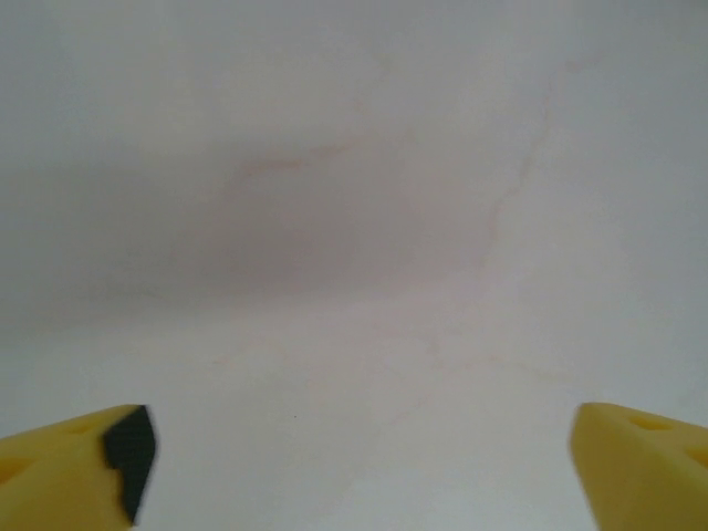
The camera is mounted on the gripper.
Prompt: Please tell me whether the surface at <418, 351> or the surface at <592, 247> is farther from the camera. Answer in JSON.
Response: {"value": "surface at <592, 247>"}

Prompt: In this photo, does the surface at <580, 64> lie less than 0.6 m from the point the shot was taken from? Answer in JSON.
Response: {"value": true}

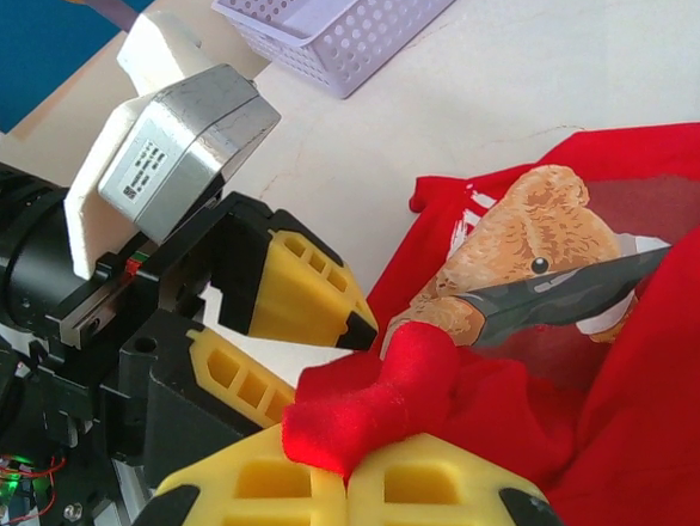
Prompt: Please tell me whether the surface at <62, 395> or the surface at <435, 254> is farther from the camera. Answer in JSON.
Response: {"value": "surface at <435, 254>"}

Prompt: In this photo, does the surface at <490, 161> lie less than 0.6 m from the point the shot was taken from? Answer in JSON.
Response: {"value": true}

